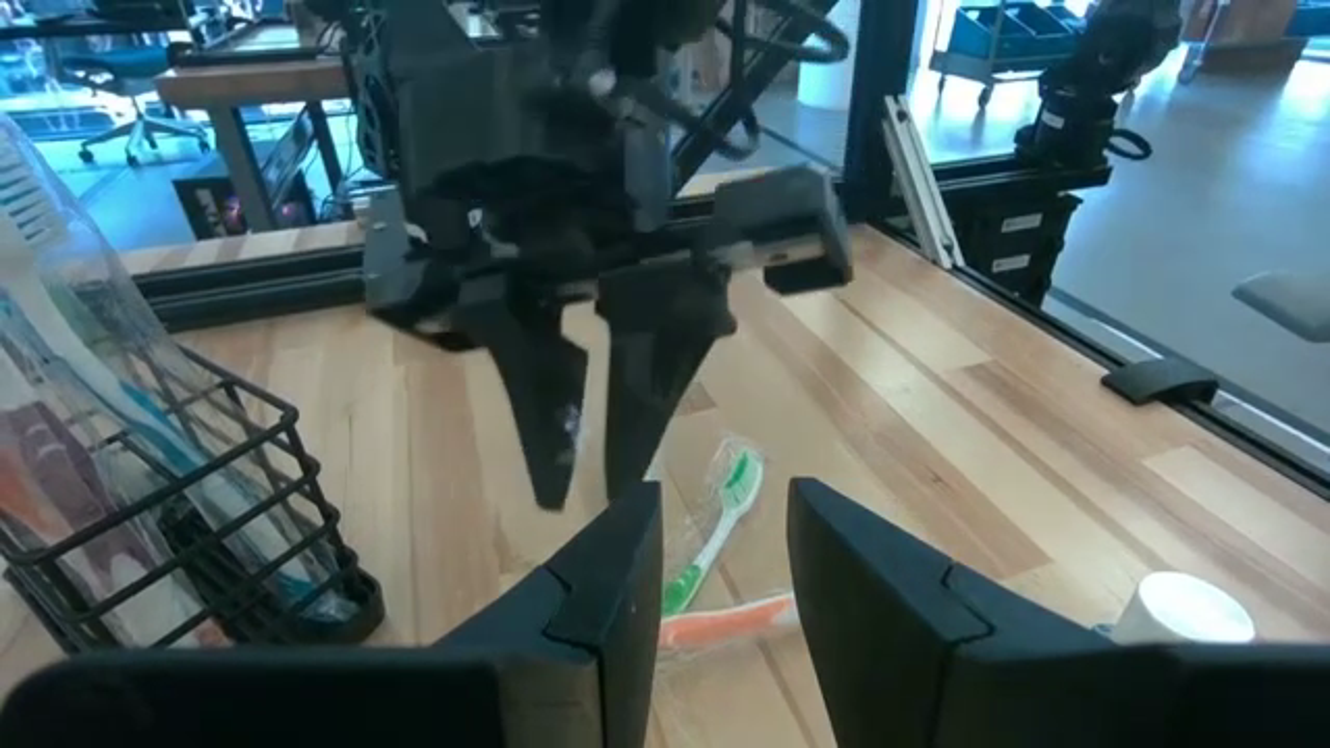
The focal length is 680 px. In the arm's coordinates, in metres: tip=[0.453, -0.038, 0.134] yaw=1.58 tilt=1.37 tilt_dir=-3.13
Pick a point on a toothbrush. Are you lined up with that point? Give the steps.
Toothbrush: at (740, 487)
Going straight down, the gripper lands: below the image
Error right in the image ≈ 0.017 m
Error up in the image ≈ 0.164 m
Image right, in the arm's axes = (cos(yaw), sin(yaw)) = (cos(1.58), sin(1.58)) = (-0.009, 1.000)
Image up, in the arm's axes = (-sin(yaw), cos(yaw)) = (-1.000, -0.009)
Move = error right * image right + error up * image up = 0.017 * (-0.009, 1.000) + 0.164 * (-1.000, -0.009) = (-0.164, 0.016) m
Target = tip + move = (0.453, -0.038) + (-0.164, 0.016) = (0.289, -0.022) m
Length of the move = sqrt((-0.164)^2 + 0.016^2) = 0.165 m
Lined up (within 0.02 m)? 0.165 >= 0.02, so no
